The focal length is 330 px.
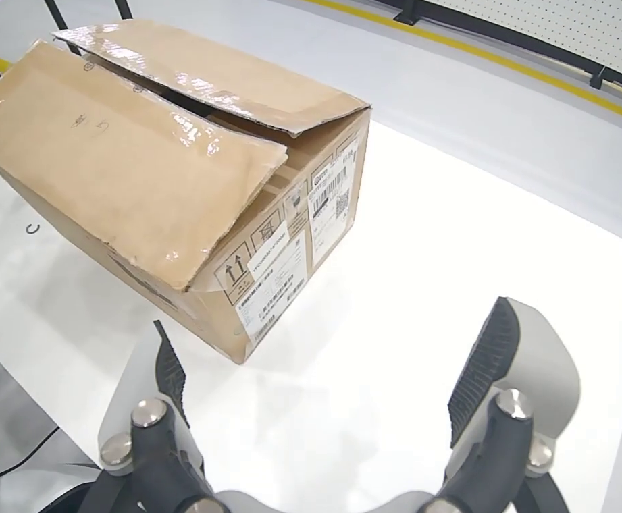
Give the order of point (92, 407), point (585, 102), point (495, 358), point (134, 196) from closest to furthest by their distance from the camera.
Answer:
1. point (495, 358)
2. point (134, 196)
3. point (92, 407)
4. point (585, 102)

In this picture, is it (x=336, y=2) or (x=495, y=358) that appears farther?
(x=336, y=2)

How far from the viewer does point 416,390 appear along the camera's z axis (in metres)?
0.316

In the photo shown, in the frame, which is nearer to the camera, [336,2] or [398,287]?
[398,287]

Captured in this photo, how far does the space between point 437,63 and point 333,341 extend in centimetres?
202.5

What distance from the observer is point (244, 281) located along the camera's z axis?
26.8cm

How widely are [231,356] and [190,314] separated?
0.201 ft

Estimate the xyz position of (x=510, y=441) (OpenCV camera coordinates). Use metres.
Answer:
(0.042, 0.039, 0.062)

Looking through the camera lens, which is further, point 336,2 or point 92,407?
point 336,2

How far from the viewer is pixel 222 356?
343 mm

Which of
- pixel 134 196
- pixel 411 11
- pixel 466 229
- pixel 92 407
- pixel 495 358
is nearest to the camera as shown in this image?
pixel 495 358

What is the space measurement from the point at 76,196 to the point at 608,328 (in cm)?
54.9

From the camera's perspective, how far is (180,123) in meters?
0.263

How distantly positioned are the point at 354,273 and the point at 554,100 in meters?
1.987

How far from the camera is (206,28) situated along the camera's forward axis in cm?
199.6

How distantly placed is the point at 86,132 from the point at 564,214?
56.9 cm

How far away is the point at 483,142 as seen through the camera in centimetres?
148.4

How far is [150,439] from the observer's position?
0.073 metres

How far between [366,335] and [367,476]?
0.134 m

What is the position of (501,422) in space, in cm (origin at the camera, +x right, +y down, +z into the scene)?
(4.2, 3.7, 6.5)

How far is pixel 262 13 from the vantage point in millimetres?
2126

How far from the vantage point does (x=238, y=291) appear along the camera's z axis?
26.8cm

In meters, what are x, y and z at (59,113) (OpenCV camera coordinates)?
(-0.213, -0.119, 0.290)
